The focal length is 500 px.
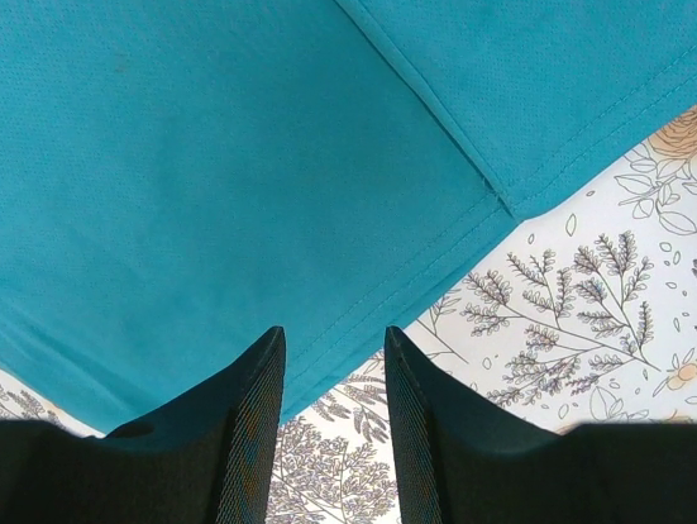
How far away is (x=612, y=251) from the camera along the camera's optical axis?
8.68 inches

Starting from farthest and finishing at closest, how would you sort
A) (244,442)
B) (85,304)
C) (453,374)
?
(453,374)
(85,304)
(244,442)

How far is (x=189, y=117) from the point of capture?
18.2 centimetres

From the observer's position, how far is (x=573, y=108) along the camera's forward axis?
186 mm

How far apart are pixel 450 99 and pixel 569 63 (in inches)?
1.72

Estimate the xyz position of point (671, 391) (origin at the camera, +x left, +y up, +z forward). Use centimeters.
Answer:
(-16.9, -6.8, 26.0)

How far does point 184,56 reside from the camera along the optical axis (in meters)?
0.17

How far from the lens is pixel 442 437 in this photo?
70 mm

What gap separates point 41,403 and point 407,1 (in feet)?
0.78

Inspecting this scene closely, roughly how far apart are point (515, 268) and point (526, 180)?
0.140 feet

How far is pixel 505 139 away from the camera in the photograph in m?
0.19

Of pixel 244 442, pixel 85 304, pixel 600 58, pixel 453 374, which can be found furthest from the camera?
pixel 453 374

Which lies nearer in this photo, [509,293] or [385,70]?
[385,70]

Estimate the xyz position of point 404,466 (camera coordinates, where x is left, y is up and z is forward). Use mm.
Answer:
(-11, -42, 102)

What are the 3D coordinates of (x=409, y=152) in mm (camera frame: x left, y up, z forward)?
(-23, 42, 193)

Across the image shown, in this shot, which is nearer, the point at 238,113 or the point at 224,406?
the point at 224,406

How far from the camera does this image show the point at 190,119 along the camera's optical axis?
18.2 centimetres

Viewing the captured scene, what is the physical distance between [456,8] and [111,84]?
0.12m

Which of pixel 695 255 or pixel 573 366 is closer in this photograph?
pixel 695 255

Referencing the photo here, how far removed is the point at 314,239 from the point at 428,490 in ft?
0.46

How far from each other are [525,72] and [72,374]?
0.23 m

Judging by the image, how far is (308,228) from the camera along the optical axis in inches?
8.02

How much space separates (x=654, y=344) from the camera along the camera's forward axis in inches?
9.64
